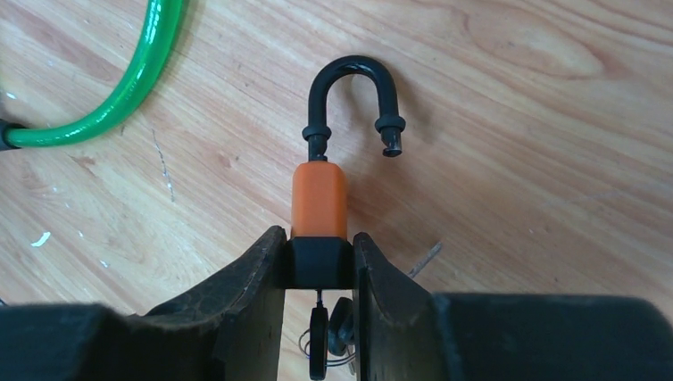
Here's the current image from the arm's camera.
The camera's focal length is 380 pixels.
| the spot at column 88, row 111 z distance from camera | 0.22 m |
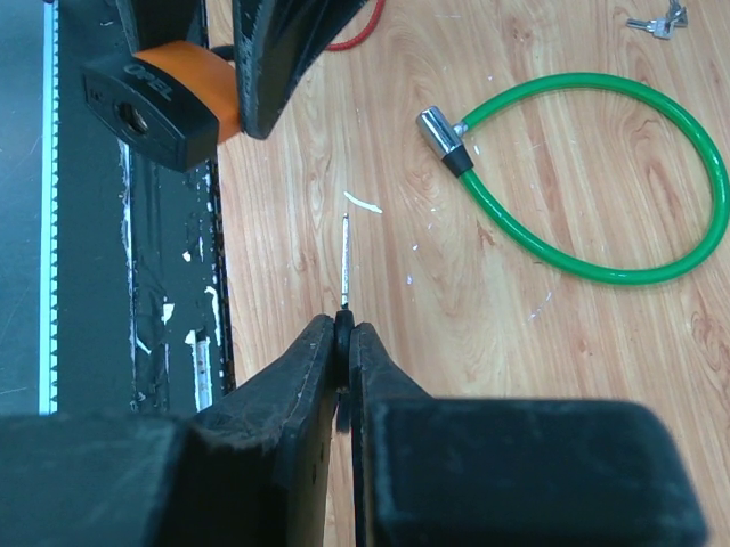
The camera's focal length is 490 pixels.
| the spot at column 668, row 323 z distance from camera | 0.38 m |
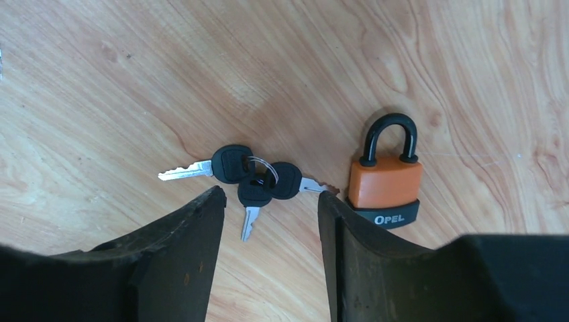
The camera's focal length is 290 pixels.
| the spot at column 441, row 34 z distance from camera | 0.15 m |
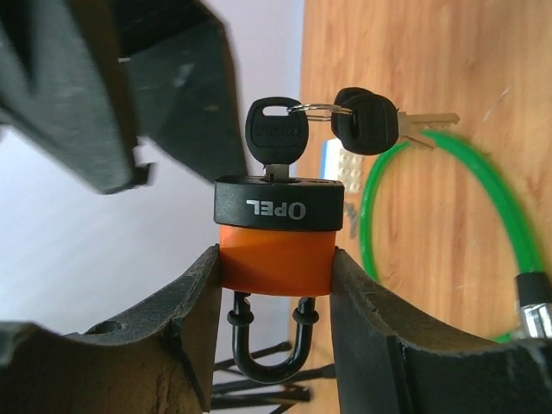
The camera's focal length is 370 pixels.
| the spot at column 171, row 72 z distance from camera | 0.16 m |
